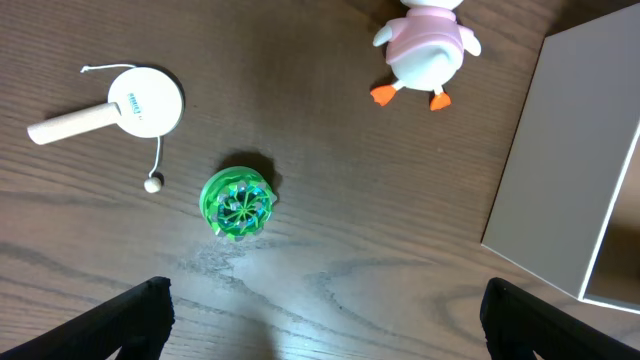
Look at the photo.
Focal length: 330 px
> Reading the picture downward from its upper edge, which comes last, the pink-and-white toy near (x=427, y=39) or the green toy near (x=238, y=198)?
the green toy
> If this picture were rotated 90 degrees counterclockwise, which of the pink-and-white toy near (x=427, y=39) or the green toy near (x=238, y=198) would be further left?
the pink-and-white toy
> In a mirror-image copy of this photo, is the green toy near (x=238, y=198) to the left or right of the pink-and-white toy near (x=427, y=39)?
right
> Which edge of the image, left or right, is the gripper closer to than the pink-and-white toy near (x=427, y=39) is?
left
